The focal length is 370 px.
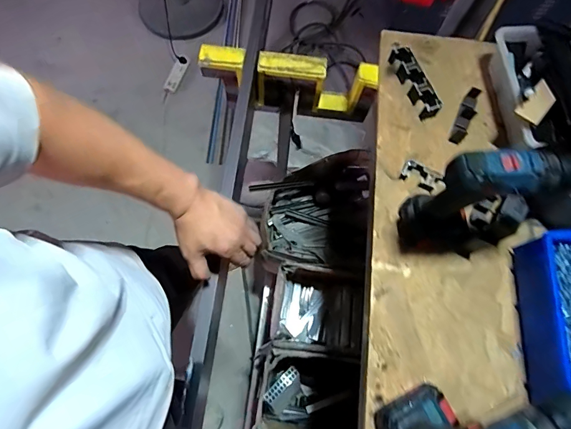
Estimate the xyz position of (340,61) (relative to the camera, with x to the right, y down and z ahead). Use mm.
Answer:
(261, -724, 1773)

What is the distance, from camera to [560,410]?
33.5 cm

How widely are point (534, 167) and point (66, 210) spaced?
1484 mm

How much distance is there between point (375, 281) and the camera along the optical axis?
1.841 ft

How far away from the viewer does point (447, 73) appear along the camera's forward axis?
0.686 m

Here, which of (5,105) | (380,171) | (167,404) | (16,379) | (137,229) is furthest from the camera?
(137,229)

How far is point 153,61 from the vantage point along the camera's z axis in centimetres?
173.8

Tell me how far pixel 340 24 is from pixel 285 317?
1.544 metres

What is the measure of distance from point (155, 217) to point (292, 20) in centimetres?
121.0

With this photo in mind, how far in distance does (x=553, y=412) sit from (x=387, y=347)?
0.713 feet

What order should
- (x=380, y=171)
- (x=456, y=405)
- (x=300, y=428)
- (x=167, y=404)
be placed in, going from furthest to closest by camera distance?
(x=300, y=428) > (x=380, y=171) > (x=456, y=405) > (x=167, y=404)

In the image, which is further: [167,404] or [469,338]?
[469,338]

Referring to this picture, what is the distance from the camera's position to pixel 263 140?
1.392 m

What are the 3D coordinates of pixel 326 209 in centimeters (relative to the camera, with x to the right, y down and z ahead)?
(13.1, -1.7, 118.0)

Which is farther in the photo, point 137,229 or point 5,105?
point 137,229

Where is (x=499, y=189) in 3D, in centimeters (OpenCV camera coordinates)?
(23.1, -2.7, 40.6)

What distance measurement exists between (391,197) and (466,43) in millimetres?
353

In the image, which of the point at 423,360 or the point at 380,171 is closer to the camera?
the point at 423,360

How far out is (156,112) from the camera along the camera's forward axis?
173.3 cm

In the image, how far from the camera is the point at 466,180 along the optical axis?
39.4 centimetres

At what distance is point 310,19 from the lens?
1880mm

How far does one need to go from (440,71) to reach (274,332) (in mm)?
705

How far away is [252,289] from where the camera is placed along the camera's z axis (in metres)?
1.487
